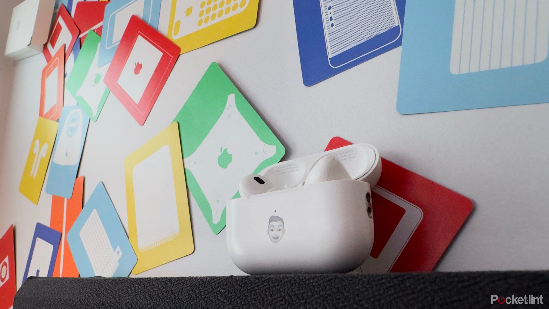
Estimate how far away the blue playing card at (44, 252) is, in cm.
47.2
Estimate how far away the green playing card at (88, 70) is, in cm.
48.4
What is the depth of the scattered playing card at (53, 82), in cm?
54.0
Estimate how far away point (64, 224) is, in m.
0.447
